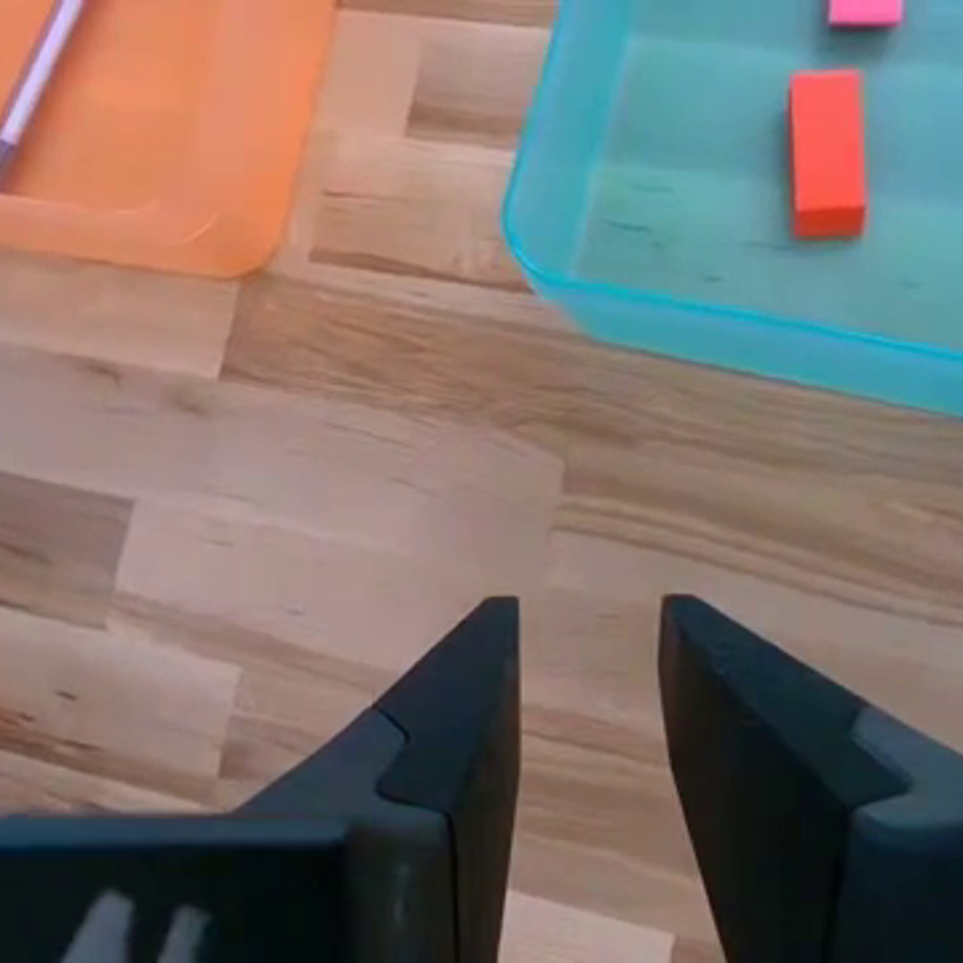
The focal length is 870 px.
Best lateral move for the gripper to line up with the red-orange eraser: right.
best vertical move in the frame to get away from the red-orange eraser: down
